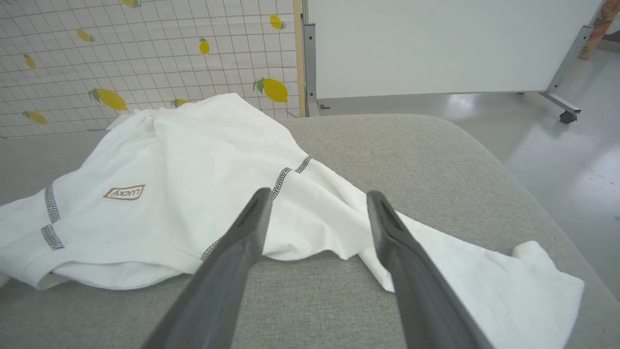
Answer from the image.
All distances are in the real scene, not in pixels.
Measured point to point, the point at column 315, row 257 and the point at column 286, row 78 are 0.741 m apart.
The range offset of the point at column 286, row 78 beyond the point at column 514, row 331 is 0.653 m.
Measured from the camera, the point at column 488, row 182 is 0.303 m away.
